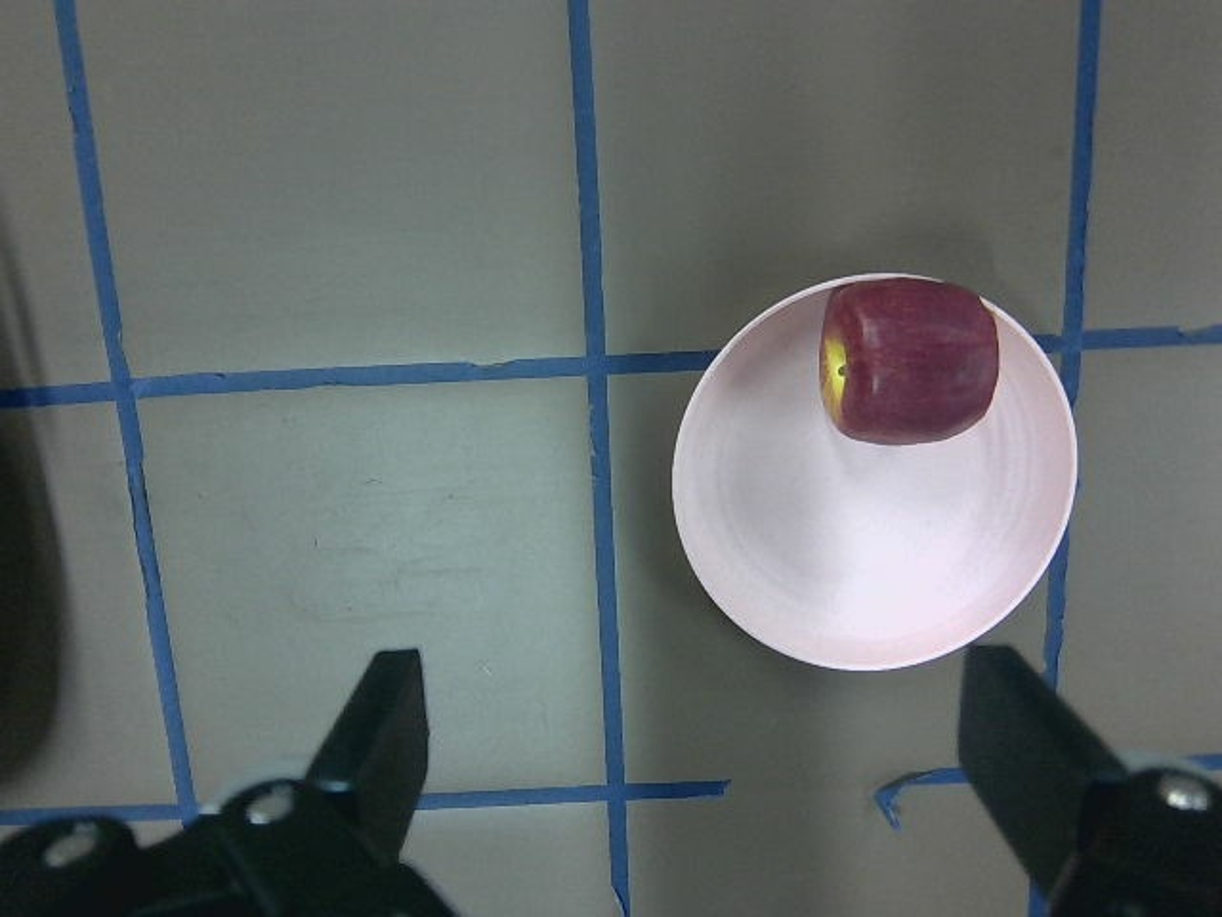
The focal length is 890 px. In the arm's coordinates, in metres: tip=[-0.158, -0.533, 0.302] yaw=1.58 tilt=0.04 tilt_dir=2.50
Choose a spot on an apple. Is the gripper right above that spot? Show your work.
Apple: pixel (909, 358)
Going straight down, the gripper lands at: (647, 429)
Gap right in the picture ≈ 0.109 m
Gap up in the picture ≈ 0.040 m
Picture right, in the arm's axes = (cos(yaw), sin(yaw)) = (cos(1.58), sin(1.58)) = (-0.009, 1.000)
Picture up, in the arm's axes = (-sin(yaw), cos(yaw)) = (-1.000, -0.009)
Move = gap right × picture right + gap up × picture up = 0.109 × (-0.009, 1.000) + 0.040 × (-1.000, -0.009) = (-0.041, 0.109) m
Target = tip + move = (-0.158, -0.533) + (-0.041, 0.109) = (-0.199, -0.424) m
Length of the move = √((-0.041)² + 0.109²) = 0.116 m
Lined up (within 0.02 m)? 0.116 ≥ 0.02, so no
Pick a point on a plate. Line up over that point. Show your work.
Plate: pixel (860, 574)
Going straight down, the gripper lands at: (647, 429)
Gap right in the picture ≈ 0.111 m
Gap up in the picture ≈ -0.077 m
Picture right, in the arm's axes = (cos(yaw), sin(yaw)) = (cos(1.58), sin(1.58)) = (-0.009, 1.000)
Picture up, in the arm's axes = (-sin(yaw), cos(yaw)) = (-1.000, -0.009)
Move = gap right × picture right + gap up × picture up = 0.111 × (-0.009, 1.000) + (-0.077) × (-1.000, -0.009) = (0.076, 0.112) m
Target = tip + move = (-0.158, -0.533) + (0.076, 0.112) = (-0.082, -0.421) m
Length of the move = √(0.076² + 0.112²) = 0.135 m
Lined up already (within 0.02 m)? 0.135 ≥ 0.02, so no
